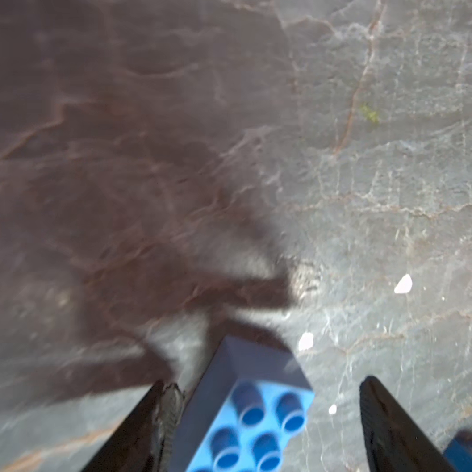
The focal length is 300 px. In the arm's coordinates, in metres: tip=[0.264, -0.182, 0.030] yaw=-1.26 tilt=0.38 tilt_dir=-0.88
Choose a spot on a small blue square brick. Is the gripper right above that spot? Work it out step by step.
Small blue square brick: at (250, 402)
Spot straight below the gripper: (267, 394)
Gap right in the picture ≈ -0.008 m
Gap up in the picture ≈ 0.002 m
Picture right, in the arm's axes = (cos(yaw), sin(yaw)) = (cos(-1.26), sin(-1.26)) = (0.306, -0.952)
Picture up, in the arm's axes = (-sin(yaw), cos(yaw)) = (0.952, 0.306)
Move = gap right · picture right + gap up · picture up = -0.008 · (0.306, -0.952) + 0.002 · (0.952, 0.306) = (-0.001, 0.008) m
Target = tip + move = (0.264, -0.182) + (-0.001, 0.008) = (0.263, -0.174) m
Distance to move = √((-0.001)² + 0.008²) = 0.008 m
Lined up (within 0.02 m)? 0.008 < 0.02, so yes
